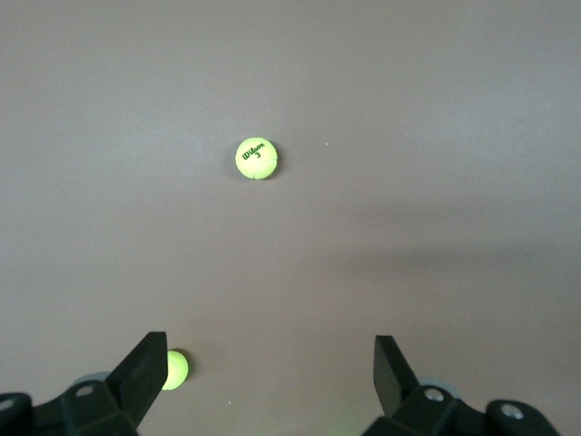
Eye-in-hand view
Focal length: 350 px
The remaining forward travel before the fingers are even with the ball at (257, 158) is 40.7 centimeters.
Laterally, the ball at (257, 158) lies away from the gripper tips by 4.7 centimeters left.
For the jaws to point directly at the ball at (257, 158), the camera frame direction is up.
